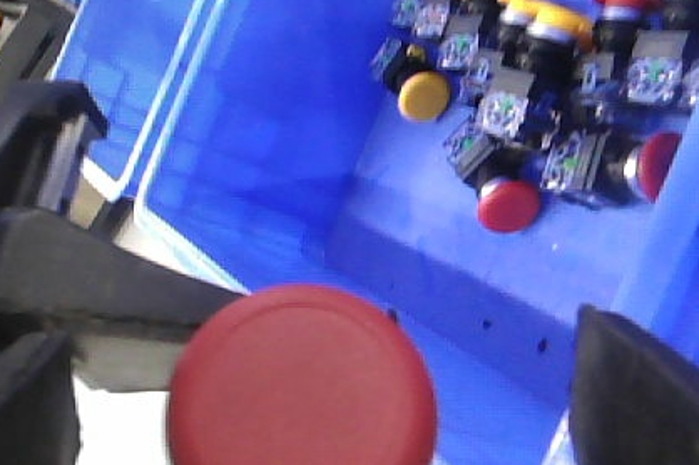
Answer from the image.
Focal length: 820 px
width of the yellow button at column 423, row 97? Reply in plain English.
A gripper closing on the yellow button at column 423, row 97 needs an opening of about 3.7 cm.
Would you say the dark red button at column 509, row 206 is wider than 6 cm?
No
Which lies at a shorter distance from the camera: the dark red button at column 509, row 206 or the yellow button at column 423, row 97? Reply in plain English.
Measured from the camera, the closer of the dark red button at column 509, row 206 and the yellow button at column 423, row 97 is the dark red button.
